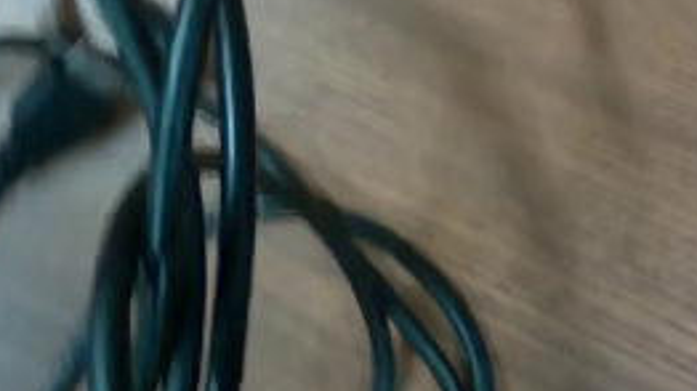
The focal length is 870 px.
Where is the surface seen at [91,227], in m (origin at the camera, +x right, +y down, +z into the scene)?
(-0.075, 0.009, 0.243)

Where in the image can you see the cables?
(168, 235)

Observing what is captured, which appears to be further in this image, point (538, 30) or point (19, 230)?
point (19, 230)

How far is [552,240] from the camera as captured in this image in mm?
224

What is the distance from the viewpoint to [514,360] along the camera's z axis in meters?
0.228

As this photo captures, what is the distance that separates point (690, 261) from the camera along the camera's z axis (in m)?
0.220

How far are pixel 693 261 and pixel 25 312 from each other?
0.593 feet

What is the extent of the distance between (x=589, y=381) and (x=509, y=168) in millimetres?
56

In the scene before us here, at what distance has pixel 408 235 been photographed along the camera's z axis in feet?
0.753

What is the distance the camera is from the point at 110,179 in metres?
0.241

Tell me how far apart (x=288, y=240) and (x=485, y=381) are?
0.062 metres

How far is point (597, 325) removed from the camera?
224 millimetres

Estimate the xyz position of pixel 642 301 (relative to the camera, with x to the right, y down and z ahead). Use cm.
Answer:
(7.0, 2.6, 22.2)

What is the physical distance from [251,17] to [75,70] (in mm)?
54

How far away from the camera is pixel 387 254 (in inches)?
9.07

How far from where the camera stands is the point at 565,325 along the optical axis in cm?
22.5

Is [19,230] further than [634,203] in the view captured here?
Yes
